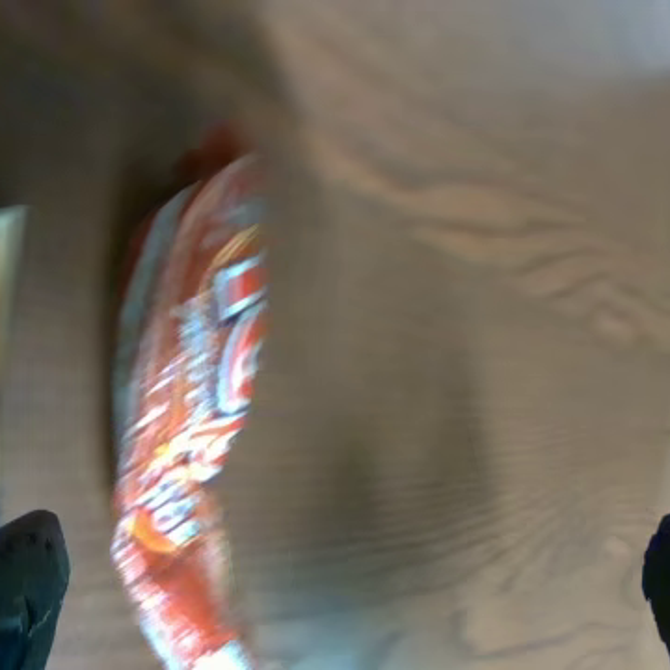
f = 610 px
Input: Are my finger tips less than 20cm off from the packet at (190, 389)? Answer yes or no.
Output: Yes.
